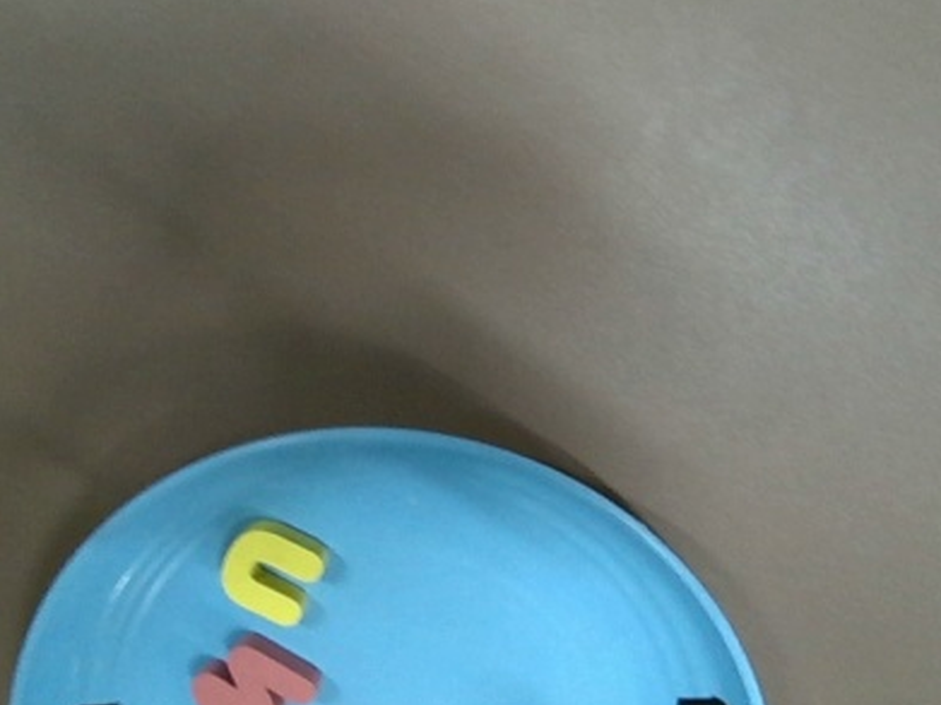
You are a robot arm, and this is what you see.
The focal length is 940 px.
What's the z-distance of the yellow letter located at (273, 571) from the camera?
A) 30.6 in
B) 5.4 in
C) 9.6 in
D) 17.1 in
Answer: C) 9.6 in
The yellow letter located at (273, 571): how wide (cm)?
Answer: 2.2 cm.
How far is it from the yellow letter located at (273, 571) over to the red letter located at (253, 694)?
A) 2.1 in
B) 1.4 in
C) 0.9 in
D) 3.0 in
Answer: B) 1.4 in
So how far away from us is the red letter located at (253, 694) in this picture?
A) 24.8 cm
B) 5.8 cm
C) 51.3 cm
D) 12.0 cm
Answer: A) 24.8 cm
